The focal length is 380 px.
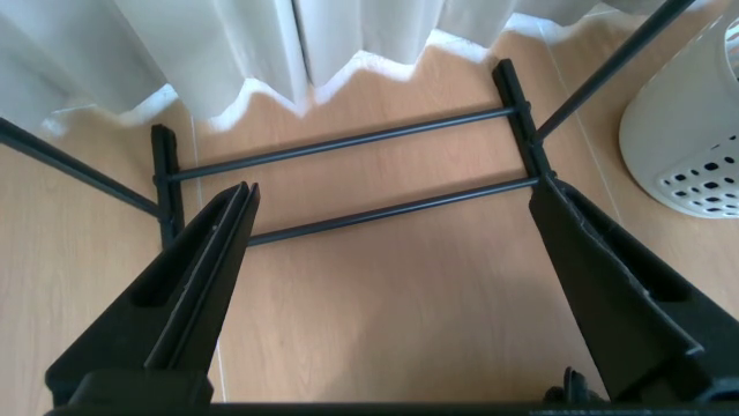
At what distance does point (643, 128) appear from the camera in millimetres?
714

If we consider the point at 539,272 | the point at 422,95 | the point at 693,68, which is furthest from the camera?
the point at 422,95

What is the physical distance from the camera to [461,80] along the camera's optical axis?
2.796 feet

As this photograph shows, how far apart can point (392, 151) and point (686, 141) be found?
1.687 ft

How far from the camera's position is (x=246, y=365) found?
680 millimetres

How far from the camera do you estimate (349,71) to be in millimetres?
851

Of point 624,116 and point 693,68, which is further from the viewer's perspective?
point 624,116

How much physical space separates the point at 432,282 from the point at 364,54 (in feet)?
1.717

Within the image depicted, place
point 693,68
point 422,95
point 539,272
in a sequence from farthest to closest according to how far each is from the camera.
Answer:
point 422,95, point 539,272, point 693,68

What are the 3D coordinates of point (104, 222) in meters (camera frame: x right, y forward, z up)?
(-0.526, 0.753, -0.030)

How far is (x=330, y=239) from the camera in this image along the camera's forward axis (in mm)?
745

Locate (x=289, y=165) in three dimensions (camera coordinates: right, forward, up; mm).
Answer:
(-159, 788, 87)

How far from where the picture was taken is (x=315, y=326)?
70.0 centimetres

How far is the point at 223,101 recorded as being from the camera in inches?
31.07

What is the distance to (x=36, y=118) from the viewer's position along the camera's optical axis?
29.96 inches

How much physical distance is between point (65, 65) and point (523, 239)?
0.882 metres

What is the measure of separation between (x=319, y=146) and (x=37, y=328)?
2.067ft

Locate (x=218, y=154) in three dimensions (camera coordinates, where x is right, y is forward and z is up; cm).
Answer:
(-30.9, 79.4, 11.3)

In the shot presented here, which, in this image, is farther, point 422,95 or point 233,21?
point 422,95

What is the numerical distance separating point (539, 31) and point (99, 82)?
940mm

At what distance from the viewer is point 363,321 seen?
702mm

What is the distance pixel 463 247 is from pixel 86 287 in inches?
28.86

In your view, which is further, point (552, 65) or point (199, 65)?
point (552, 65)
